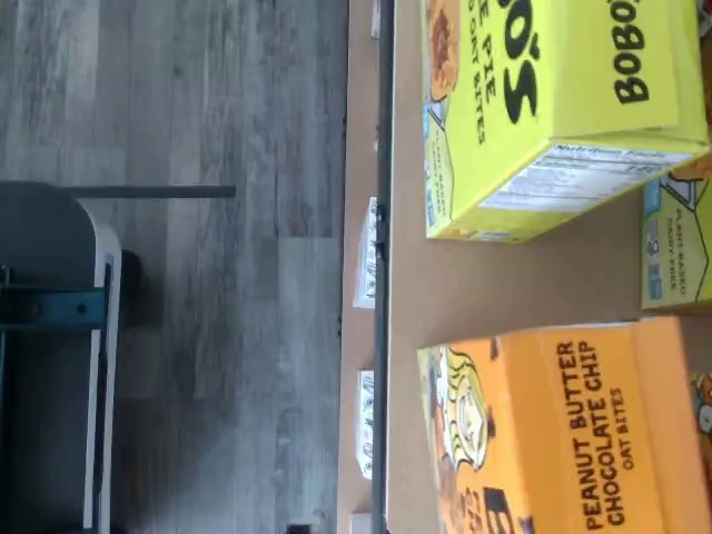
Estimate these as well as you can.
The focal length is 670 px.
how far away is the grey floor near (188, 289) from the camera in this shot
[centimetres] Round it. 104 centimetres.
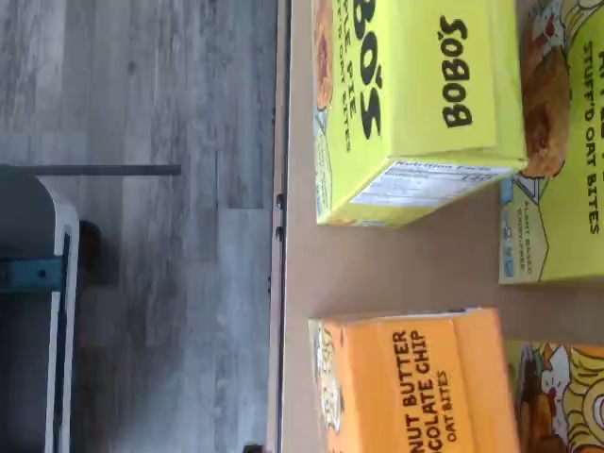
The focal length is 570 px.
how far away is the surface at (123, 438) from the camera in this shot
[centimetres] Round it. 99 centimetres.
